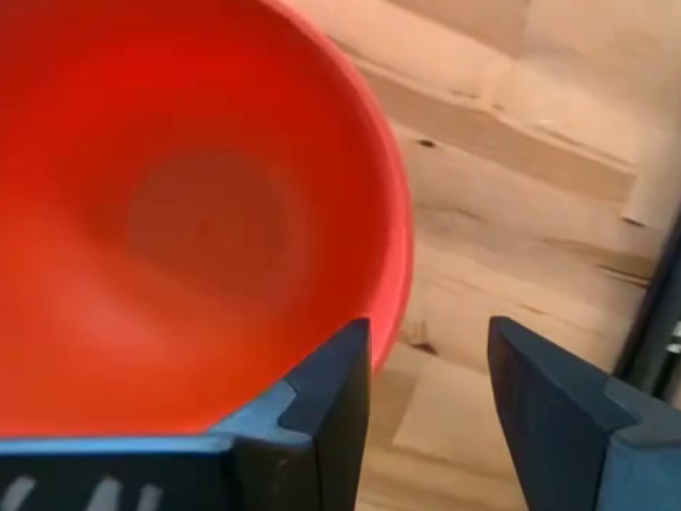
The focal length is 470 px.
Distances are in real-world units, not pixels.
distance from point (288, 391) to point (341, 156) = 11.1 centimetres
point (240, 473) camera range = 3.7 centimetres
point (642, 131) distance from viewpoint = 21.0 centimetres
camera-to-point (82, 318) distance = 18.9 centimetres
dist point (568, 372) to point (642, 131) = 18.9 centimetres
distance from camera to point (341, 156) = 16.7 centimetres
